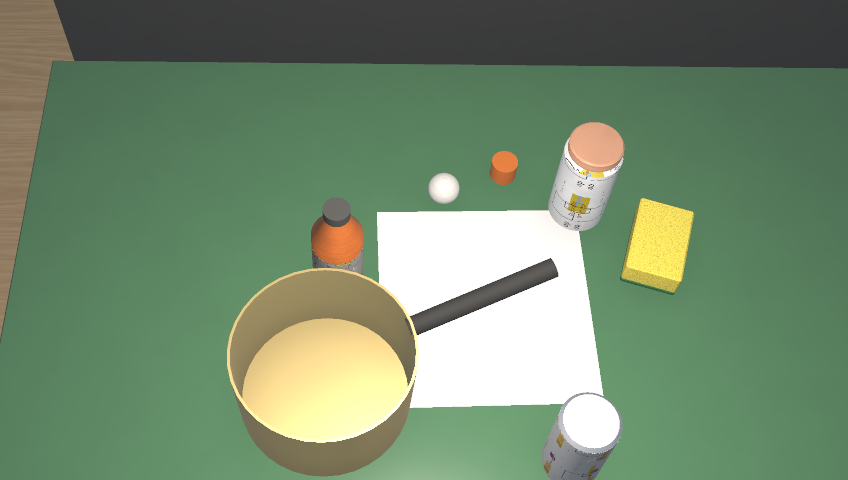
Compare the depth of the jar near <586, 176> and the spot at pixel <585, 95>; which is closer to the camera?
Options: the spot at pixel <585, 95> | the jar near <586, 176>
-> the jar near <586, 176>
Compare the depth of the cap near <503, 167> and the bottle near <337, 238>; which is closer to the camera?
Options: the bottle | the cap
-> the bottle
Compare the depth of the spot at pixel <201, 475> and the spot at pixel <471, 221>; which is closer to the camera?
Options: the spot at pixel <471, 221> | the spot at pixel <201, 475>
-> the spot at pixel <201, 475>
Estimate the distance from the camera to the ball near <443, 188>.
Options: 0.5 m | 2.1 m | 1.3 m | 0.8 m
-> 1.3 m
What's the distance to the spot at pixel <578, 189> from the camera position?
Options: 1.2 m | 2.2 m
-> 1.2 m
